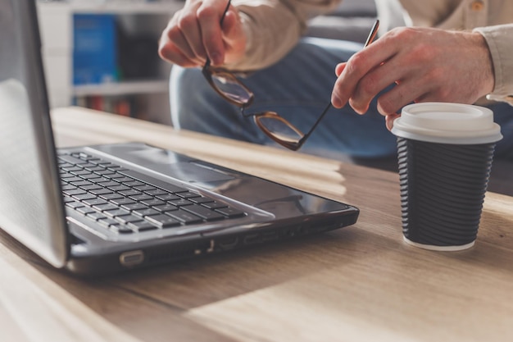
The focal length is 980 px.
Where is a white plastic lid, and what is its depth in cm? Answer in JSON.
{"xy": [447, 124], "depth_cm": 75.1}
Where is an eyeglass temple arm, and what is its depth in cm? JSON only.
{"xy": [329, 107], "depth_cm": 94.2}
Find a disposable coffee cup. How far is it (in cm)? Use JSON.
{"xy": [444, 171], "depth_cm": 76.3}
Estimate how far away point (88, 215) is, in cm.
75.3
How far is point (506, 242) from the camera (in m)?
0.821
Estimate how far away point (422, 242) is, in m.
0.792
